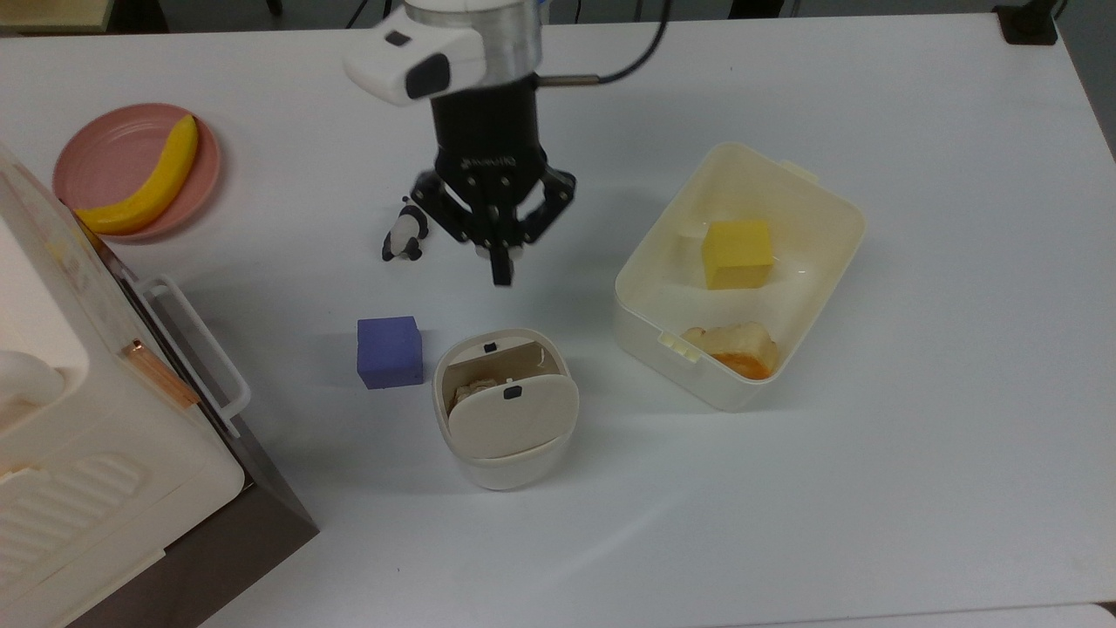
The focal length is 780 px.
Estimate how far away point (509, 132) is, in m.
0.529
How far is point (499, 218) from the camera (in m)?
0.589
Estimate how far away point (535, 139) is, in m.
0.555
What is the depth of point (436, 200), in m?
0.592
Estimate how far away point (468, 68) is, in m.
0.484
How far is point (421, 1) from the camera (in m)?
0.476
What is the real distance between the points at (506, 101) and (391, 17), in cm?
9.0
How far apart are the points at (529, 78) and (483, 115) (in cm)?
4.9
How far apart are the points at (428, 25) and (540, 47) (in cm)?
7.9
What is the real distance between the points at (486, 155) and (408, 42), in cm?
9.3
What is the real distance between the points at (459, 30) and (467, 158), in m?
0.093
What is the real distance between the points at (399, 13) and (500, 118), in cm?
9.2
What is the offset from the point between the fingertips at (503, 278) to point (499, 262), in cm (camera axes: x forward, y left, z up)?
-1.1, 0.3, 1.3
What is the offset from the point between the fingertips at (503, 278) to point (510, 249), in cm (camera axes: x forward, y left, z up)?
-2.7, -0.7, 2.2
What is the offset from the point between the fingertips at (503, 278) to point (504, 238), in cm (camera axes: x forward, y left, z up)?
-4.0, -0.3, 2.9
